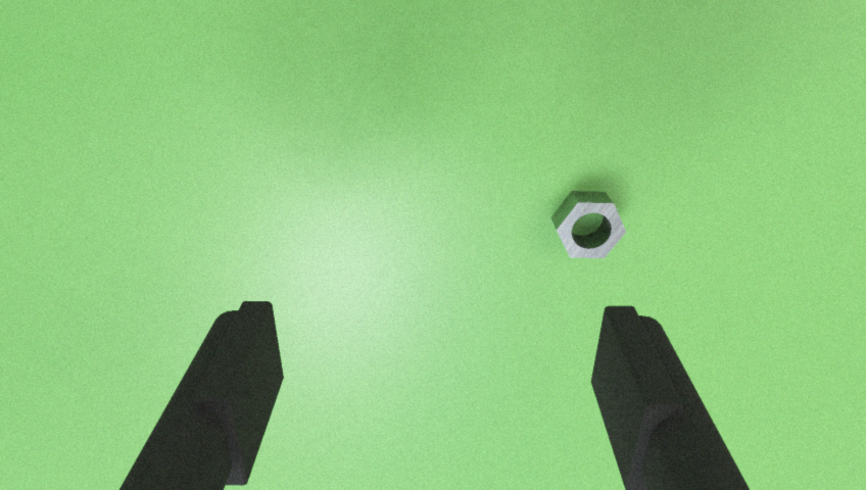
<question>find the forward offset of the nut @ [599, 236] from the fingertips along the gripper's pointing direction
A rough figure will do.</question>
<answer>About 6 cm.</answer>
<question>Must the jaws be moved left so they line up with the nut @ [599, 236]?</question>
<answer>no</answer>
<question>What offset, measured in the gripper's frame, separates the fingertips from the surface at [578, 460]? A rough figure will do.</question>
<answer>Shift 6 cm to the right, 11 cm down and 6 cm forward.</answer>
<question>Check the wrist cam and decide if the hand goes up or down to aim at the surface at [4, 9].</question>
<answer>It's up.</answer>
<question>Along the gripper's forward direction, how far do the fingertips have left to the surface at [4, 9]? A rough figure will do.</question>
<answer>Estimated 7 cm.</answer>
